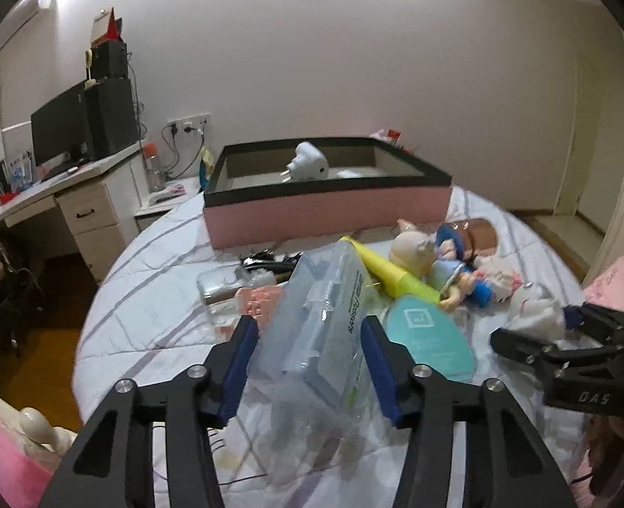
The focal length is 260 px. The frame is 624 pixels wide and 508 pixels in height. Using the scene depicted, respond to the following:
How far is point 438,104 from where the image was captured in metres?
1.293

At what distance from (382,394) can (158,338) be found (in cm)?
15.4

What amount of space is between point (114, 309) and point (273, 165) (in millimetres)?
345

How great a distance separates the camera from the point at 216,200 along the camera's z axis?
0.737 feet

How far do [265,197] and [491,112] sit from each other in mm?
2033

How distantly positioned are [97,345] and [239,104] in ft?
4.345

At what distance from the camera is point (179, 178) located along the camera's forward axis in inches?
50.20

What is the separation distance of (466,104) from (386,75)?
0.647 metres

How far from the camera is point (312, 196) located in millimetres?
244

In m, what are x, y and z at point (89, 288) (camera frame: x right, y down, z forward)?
(-1.420, 0.219, 1.179)

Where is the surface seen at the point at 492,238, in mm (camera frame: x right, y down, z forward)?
(175, -15, 205)

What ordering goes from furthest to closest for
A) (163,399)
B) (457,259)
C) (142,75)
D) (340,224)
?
(142,75) > (340,224) > (457,259) > (163,399)

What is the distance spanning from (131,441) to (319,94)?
1456 millimetres

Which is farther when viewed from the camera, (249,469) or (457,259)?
(457,259)

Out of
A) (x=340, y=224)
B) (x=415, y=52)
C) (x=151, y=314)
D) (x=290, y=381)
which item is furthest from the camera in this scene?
(x=415, y=52)

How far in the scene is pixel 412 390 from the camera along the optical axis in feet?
0.227

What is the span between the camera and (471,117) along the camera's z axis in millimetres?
1363

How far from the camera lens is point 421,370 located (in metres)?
0.074

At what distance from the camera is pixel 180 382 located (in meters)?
0.066

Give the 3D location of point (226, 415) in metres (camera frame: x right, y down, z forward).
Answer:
(-0.026, 0.050, 0.065)

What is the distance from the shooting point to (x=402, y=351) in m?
0.086

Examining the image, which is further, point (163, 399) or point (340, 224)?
point (340, 224)

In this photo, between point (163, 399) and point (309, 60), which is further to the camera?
point (309, 60)
